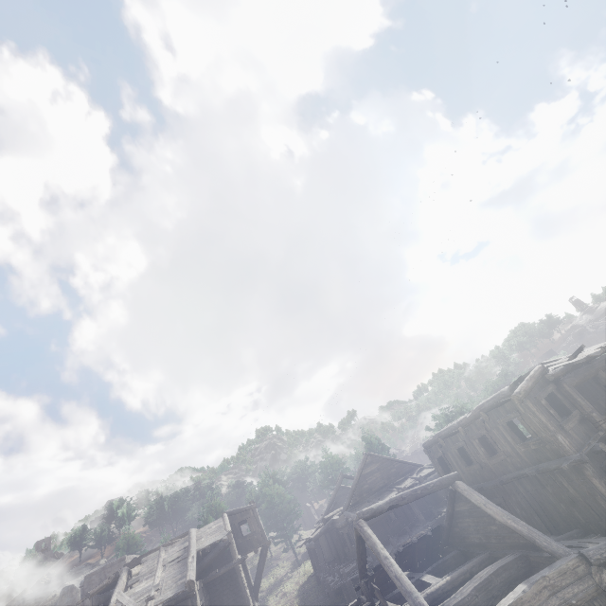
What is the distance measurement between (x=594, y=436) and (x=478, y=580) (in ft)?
22.7

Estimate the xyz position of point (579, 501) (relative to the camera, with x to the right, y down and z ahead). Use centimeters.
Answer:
(1029, 737, 1126)

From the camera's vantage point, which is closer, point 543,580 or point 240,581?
point 543,580

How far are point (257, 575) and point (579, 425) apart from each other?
2274 centimetres

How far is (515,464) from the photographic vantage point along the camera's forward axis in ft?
44.3

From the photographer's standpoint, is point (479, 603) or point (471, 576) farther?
point (471, 576)

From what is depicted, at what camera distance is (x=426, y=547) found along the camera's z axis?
49.9 ft

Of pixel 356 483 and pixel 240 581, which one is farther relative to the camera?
pixel 356 483

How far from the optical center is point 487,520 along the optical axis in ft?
40.0

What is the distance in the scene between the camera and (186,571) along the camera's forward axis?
61.0 ft

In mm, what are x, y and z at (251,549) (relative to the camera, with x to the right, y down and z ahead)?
(-3851, 18405, 22609)

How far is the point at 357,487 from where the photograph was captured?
25922 mm

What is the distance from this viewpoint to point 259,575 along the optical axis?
71.4 ft

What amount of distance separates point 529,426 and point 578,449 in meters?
1.52

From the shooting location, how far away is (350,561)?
23.8 meters

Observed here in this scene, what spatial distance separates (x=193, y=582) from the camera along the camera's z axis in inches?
679

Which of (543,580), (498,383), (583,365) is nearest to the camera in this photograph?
(543,580)

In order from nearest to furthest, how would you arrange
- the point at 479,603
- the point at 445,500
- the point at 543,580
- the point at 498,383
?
the point at 543,580
the point at 479,603
the point at 445,500
the point at 498,383

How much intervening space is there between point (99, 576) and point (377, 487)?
3331cm

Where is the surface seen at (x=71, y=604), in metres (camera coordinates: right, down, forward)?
(-51.86, 67.56, 67.88)

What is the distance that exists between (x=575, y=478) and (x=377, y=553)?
7843 mm

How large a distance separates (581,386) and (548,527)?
7096 millimetres

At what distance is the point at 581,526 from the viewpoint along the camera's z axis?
11.5m
